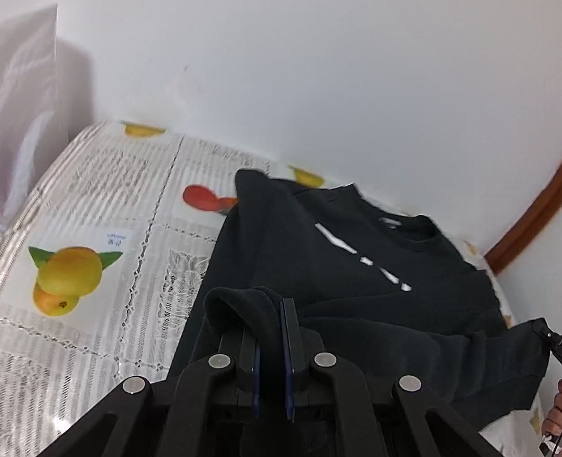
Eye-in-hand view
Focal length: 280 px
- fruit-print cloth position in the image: (93,211)
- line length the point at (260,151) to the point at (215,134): 71 mm
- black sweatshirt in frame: True
